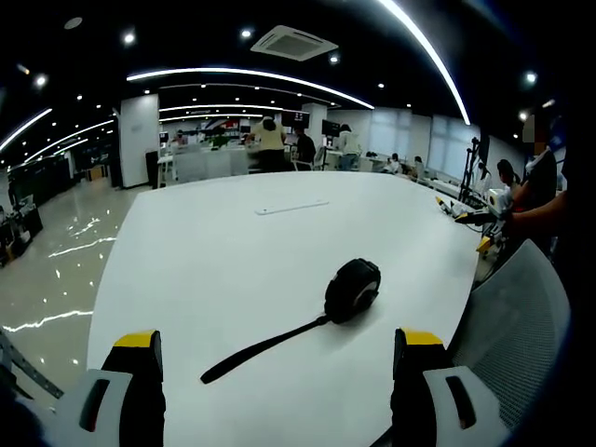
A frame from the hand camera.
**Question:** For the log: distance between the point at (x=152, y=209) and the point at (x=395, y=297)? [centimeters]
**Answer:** 80.5cm

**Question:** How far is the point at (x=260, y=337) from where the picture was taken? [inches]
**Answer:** 9.5in

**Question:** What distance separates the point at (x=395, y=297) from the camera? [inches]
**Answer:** 12.1in

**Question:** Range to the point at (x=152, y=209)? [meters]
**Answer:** 0.624m

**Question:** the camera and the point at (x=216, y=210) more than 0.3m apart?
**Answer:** Yes

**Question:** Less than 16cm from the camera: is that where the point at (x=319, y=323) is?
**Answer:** No

